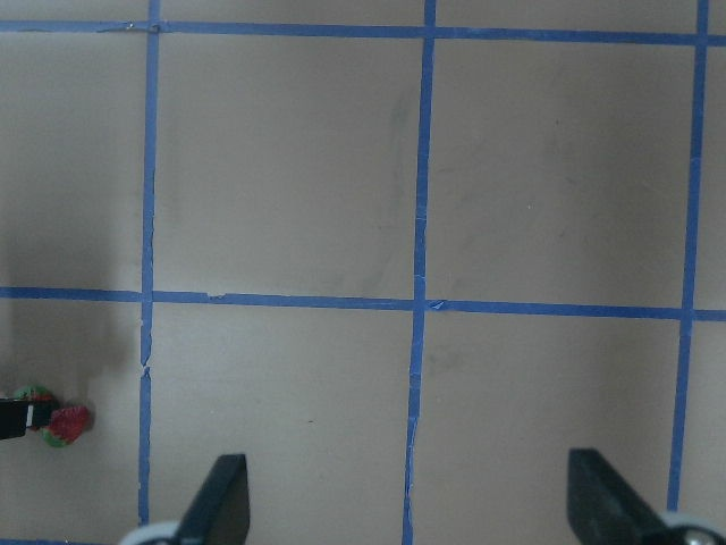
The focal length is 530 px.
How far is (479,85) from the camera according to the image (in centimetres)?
45.9

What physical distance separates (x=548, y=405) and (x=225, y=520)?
1.336 feet

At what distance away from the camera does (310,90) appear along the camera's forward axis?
46.1 centimetres

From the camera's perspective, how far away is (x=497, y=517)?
1.577 ft

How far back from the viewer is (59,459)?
48.3cm

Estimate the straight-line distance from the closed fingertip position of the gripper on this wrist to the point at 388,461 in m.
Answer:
0.34

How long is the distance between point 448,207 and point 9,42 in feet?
1.36

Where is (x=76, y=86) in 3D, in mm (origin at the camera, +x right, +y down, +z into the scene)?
(-255, -166, 464)

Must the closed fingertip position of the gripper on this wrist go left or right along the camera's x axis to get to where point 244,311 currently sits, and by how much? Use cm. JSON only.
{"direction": "left", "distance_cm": 12.0}

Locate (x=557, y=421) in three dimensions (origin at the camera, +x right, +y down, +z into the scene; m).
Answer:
(0.174, 0.133, 0.475)

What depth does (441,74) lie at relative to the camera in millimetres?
459

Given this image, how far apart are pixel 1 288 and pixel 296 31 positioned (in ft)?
1.15

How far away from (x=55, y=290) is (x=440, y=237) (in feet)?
1.15

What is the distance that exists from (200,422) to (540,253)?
0.34 meters

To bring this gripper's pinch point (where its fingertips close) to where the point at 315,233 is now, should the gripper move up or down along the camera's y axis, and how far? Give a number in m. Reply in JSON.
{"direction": "up", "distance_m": 0.094}

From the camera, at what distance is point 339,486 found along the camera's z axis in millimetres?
481

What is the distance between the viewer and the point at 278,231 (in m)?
0.47

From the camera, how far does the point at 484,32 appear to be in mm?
456

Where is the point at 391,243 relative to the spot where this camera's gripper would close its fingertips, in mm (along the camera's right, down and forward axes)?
(12, -85, 307)

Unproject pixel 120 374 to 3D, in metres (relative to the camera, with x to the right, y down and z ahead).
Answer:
(-0.221, 0.091, 0.478)

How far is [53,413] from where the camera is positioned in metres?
0.46

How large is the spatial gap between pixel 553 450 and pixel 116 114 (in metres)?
0.49
